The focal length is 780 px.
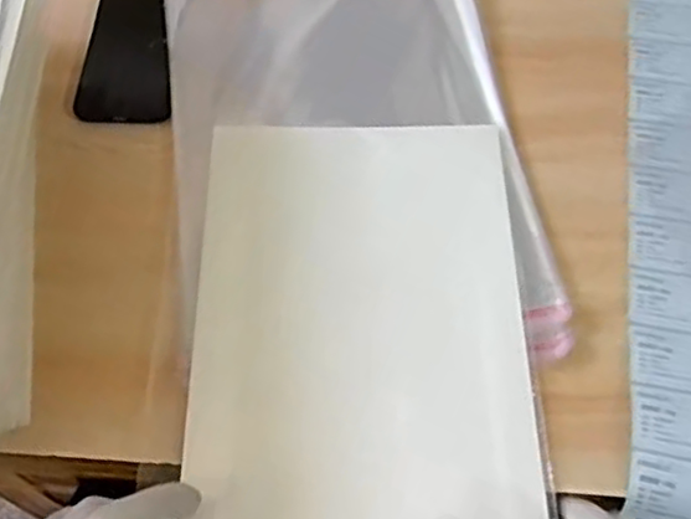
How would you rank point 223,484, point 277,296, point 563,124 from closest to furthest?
point 223,484
point 277,296
point 563,124

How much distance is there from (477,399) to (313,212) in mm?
162

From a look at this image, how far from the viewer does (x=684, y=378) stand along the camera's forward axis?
1.628 feet

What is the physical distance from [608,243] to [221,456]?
0.959 ft

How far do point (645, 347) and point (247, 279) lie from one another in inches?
9.95

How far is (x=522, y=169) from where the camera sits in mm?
570

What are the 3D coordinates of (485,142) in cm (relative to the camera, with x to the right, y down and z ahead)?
(9.8, -8.4, 56.8)

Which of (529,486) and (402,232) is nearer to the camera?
(529,486)

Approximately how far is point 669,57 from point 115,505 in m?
0.507

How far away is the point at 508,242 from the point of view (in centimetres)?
53.3

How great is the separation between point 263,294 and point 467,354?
13.4 centimetres

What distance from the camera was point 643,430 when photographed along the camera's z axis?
0.480m

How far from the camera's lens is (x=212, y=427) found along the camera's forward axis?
1.543 ft

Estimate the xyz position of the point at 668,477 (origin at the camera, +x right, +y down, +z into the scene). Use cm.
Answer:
(18.1, 12.3, 47.2)

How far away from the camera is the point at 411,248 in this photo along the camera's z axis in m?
0.529

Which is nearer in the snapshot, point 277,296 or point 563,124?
point 277,296

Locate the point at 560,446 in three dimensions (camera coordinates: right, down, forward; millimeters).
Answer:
(124, 109, 479)

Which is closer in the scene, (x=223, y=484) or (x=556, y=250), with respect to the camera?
(x=223, y=484)

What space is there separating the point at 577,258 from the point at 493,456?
15.1cm

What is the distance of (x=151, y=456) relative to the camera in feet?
1.503

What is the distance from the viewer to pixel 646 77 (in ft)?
1.992

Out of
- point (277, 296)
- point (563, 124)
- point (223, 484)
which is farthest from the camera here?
point (563, 124)

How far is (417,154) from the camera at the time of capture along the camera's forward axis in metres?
0.558
